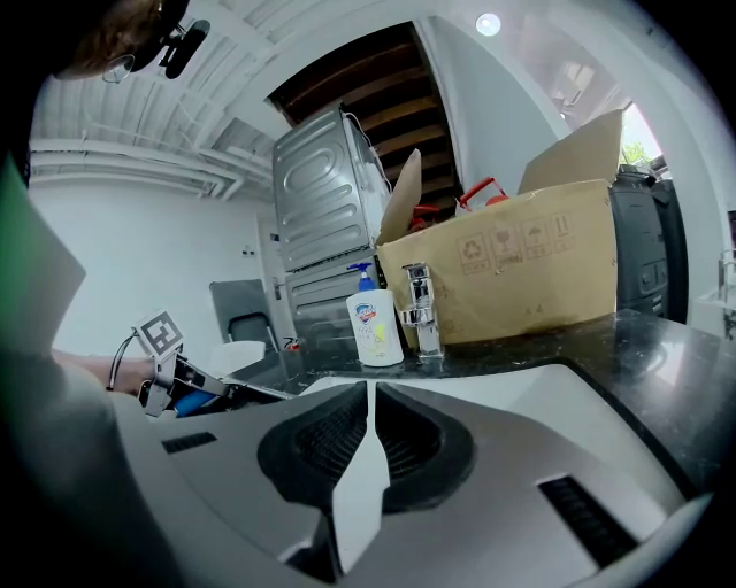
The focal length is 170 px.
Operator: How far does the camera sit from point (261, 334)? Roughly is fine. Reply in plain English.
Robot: Point (261, 334) sits about 75 inches away.
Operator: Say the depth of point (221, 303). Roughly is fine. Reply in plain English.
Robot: It's 60 inches away.
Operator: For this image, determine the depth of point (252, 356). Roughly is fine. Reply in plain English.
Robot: Around 25 inches.
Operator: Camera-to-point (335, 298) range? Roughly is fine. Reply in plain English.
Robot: That's 30 inches.
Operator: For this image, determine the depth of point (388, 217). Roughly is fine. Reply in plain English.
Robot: Roughly 14 inches from the viewpoint.
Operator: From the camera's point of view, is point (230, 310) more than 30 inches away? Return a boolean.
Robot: true
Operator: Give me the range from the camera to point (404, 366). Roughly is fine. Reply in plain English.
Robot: It's 12 inches away.
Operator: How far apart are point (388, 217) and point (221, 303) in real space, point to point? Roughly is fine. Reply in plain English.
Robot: I'd say 79 inches.
